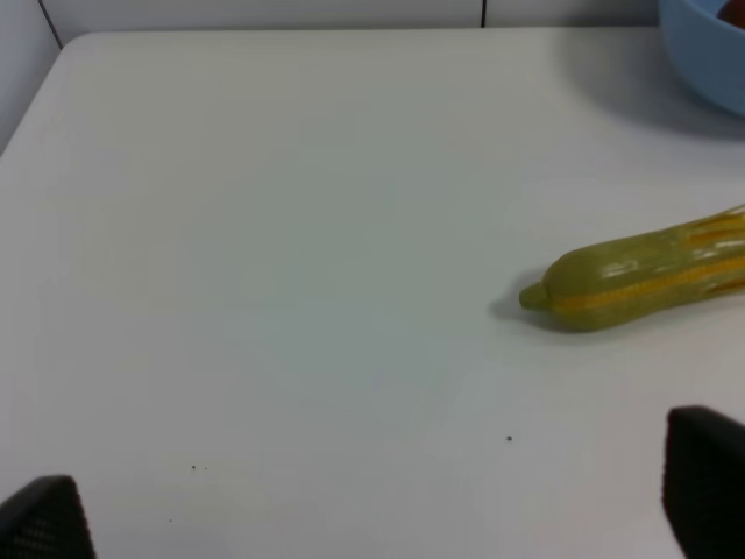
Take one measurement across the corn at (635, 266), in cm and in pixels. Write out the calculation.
Real span ≈ 4.0 cm
Edge pixels: (628, 238), (648, 313)
Span in pixels = √((648 - 628)² + (313 - 238)²) = 78 px
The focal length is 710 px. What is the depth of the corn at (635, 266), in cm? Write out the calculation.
Depth = focal length · real span / span in pixels = 710 · 4.0 / 78 = 36.4 cm
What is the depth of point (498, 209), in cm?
45.2
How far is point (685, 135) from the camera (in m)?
0.49
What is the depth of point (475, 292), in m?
0.41
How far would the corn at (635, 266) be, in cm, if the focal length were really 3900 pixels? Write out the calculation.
Depth = focal length · real span / span in pixels = 3900 · 4.0 / 78 = 200.0 cm
